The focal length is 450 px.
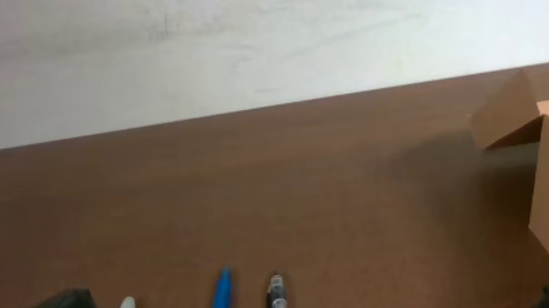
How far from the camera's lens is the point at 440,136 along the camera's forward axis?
0.469 m

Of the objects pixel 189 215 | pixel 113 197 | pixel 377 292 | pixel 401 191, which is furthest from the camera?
pixel 113 197

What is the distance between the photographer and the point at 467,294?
288mm

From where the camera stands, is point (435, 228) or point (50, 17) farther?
point (50, 17)

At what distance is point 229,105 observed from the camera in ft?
2.072

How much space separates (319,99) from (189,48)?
18.5 centimetres

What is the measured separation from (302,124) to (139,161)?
7.92 inches

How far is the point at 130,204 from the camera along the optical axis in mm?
475

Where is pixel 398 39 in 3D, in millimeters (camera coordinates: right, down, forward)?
(165, -152, 578)

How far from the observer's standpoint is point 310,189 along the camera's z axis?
43.5 cm

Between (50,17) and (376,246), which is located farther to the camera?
(50,17)

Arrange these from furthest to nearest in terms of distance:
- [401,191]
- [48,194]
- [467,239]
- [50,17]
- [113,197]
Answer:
[50,17] > [48,194] > [113,197] > [401,191] > [467,239]

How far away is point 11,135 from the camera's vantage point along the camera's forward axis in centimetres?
66.0

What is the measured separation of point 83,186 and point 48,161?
11.1 cm

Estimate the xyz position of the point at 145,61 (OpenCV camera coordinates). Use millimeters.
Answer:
(-165, -120, 599)

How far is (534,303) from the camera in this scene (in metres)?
0.270

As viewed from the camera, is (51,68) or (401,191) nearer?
(401,191)

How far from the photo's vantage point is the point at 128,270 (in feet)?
1.256

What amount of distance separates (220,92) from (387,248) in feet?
1.174

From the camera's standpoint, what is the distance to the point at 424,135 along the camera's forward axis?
0.479 m

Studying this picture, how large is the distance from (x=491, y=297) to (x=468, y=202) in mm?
104

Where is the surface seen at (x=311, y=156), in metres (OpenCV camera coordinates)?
(0.042, 0.002, 0.488)

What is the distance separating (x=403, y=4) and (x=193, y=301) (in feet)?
1.422
